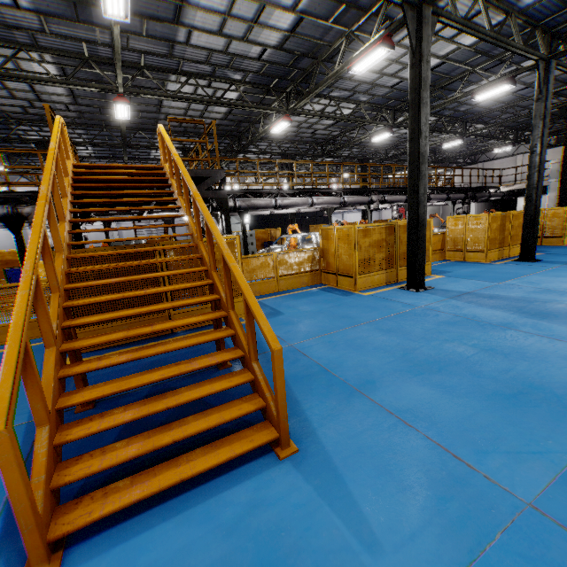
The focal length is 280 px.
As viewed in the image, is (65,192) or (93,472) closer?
(93,472)

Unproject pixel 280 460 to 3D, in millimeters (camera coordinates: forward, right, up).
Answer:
(2973, -33, -1853)

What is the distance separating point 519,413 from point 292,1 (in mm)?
11903

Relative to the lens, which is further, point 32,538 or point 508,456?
point 508,456

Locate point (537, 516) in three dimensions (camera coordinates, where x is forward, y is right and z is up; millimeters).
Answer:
(2246, 2011, -1850)

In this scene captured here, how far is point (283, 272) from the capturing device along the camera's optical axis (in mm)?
10641

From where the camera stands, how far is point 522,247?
12875mm

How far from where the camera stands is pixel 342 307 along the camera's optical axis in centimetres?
805

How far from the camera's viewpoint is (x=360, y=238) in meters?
9.55

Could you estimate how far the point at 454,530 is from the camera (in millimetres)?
2195

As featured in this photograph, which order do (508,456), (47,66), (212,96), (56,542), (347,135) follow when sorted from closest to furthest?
(56,542)
(508,456)
(47,66)
(212,96)
(347,135)

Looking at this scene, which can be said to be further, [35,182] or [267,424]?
[35,182]

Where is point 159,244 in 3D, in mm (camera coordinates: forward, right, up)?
(6660, -2924, 905)

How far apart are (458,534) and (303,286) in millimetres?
9141

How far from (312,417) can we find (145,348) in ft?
7.54

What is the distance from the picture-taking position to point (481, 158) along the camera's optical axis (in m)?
34.1

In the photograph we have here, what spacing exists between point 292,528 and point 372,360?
122 inches

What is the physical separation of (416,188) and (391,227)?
1706 mm

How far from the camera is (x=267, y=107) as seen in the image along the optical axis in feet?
45.9

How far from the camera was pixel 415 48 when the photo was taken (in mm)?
8062

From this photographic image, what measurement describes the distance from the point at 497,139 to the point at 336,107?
1567 centimetres

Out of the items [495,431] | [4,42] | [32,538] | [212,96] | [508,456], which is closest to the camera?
[32,538]

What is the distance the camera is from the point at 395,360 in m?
4.88
